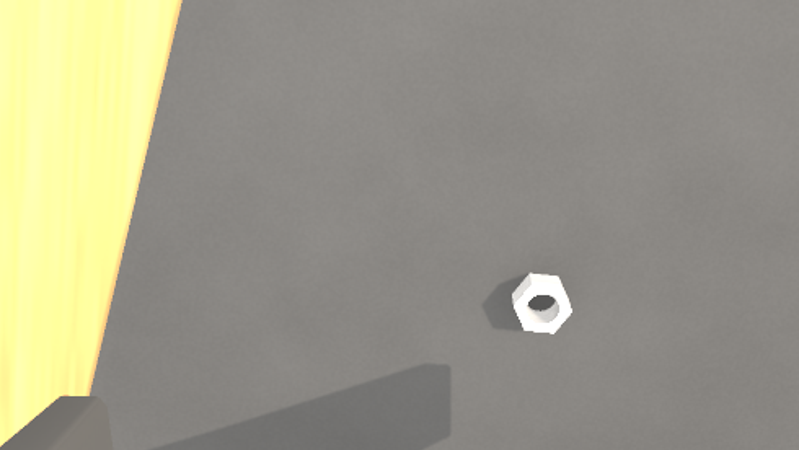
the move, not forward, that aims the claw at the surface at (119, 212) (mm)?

left by 64, up by 16

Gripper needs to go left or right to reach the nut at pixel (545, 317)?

right

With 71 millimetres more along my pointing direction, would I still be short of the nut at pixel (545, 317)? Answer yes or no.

No.

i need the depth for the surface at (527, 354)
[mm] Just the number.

156

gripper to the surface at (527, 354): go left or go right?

right

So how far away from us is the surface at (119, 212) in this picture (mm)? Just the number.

148

